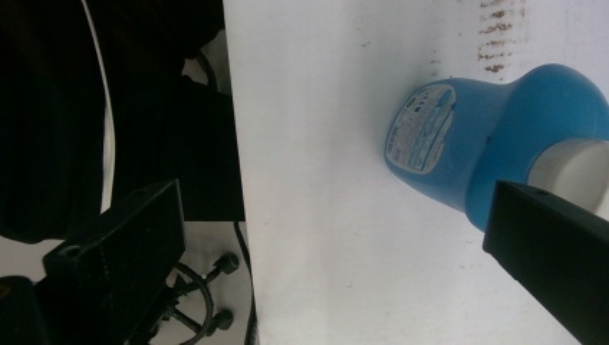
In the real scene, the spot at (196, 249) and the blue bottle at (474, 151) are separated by 105.4 centimetres, point to point.
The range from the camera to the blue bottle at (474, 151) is 14.5 centimetres.
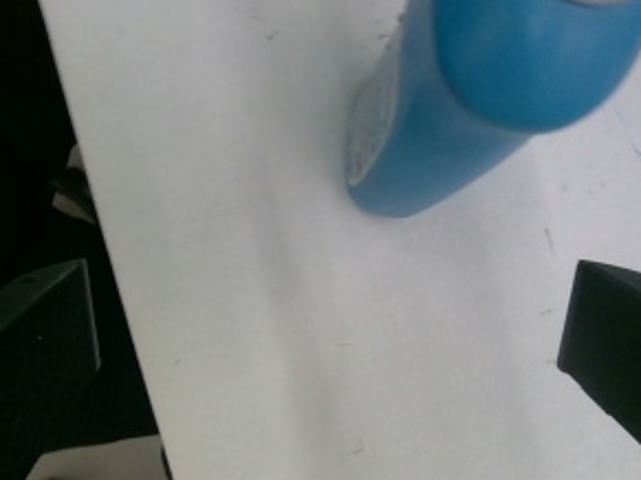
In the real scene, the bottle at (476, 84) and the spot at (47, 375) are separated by 10.7 centimetres, point to point.
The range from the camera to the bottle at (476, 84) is 11.4 centimetres.
